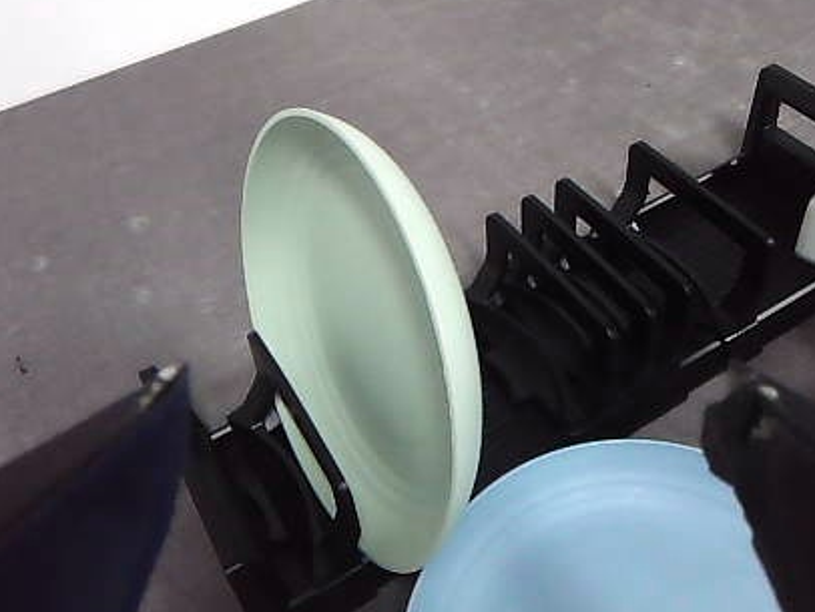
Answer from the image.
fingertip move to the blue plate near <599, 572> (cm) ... right by 6, down by 23, forward by 23
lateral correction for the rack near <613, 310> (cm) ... right by 8
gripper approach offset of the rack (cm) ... 29
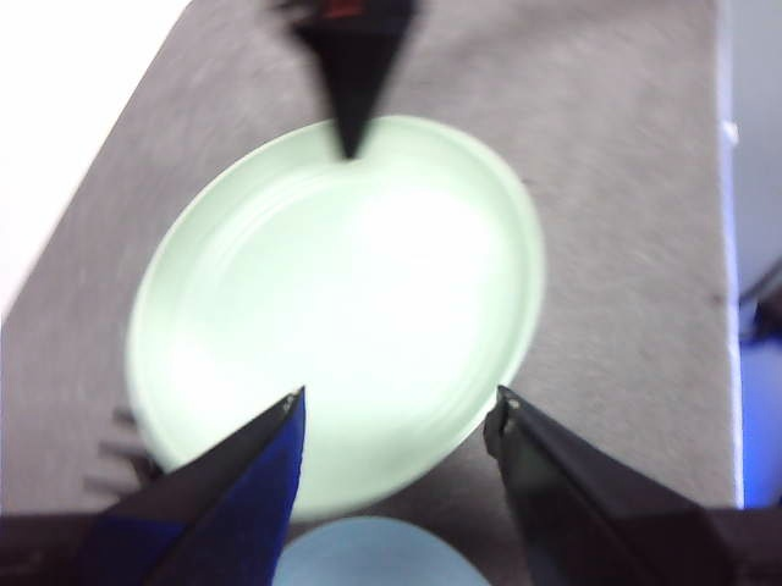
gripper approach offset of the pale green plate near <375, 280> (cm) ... 16
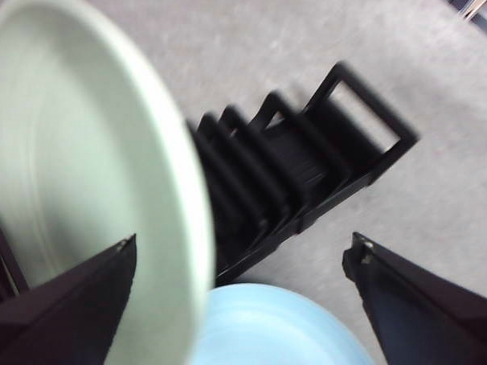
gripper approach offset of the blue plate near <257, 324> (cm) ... 12
